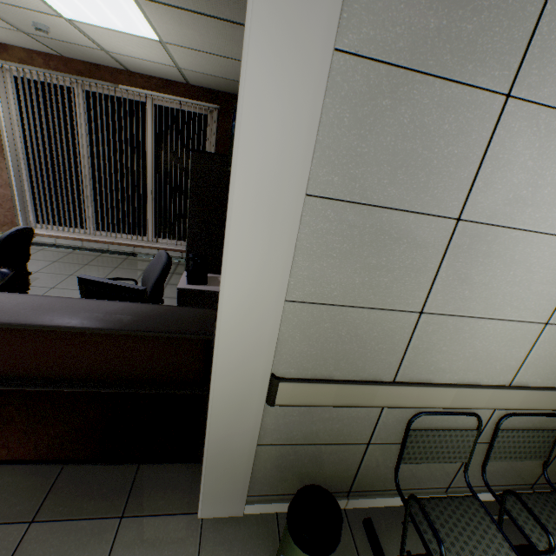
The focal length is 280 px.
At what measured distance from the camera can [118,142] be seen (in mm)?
5383

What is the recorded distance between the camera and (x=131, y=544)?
1650 mm

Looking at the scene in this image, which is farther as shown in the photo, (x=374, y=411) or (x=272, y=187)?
(x=374, y=411)

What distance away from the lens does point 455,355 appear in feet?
5.24

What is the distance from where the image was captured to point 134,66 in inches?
175

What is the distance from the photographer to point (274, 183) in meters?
1.07

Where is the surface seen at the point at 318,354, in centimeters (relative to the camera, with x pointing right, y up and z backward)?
(21, -40, -146)

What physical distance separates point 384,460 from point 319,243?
64.8 inches

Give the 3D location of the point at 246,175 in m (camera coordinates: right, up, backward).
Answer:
(-0.12, 0.39, -1.05)

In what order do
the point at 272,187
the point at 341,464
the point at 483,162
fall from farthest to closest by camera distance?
the point at 341,464 > the point at 483,162 > the point at 272,187

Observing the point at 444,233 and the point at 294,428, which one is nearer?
the point at 444,233

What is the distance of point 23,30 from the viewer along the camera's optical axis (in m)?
3.68

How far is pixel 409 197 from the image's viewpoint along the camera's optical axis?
3.92ft

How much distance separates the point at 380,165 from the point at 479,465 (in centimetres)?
234

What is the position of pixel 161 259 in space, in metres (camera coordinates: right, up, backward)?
(-1.18, 0.19, -2.80)

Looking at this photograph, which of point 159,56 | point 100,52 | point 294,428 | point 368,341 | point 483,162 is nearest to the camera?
point 483,162

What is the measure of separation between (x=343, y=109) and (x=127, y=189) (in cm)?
589

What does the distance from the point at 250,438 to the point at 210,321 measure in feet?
2.37

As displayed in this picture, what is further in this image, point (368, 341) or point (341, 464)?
point (341, 464)

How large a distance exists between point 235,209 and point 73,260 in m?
5.41

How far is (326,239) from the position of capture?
122 centimetres

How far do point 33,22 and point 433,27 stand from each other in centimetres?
467

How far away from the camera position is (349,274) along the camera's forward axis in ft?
4.28
